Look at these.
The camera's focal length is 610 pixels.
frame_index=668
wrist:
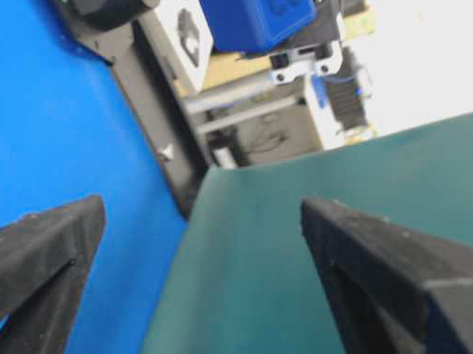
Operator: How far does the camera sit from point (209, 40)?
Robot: 128.1 centimetres.
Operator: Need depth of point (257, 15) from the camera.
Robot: 29.0 centimetres.
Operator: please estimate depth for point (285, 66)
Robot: 40.5 centimetres.
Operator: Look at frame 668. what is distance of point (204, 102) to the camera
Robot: 239.9 centimetres.
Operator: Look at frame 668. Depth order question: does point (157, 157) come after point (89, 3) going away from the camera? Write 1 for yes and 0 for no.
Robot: 1
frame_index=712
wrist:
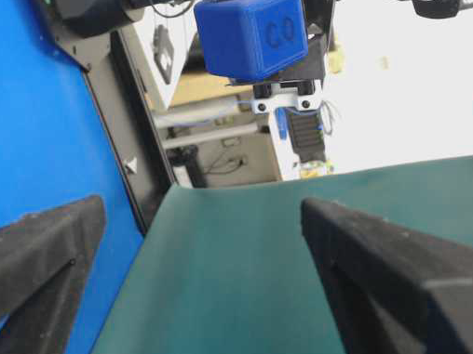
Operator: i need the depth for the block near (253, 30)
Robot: 29.3 centimetres.
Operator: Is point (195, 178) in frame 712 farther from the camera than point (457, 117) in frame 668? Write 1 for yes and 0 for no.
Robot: 1
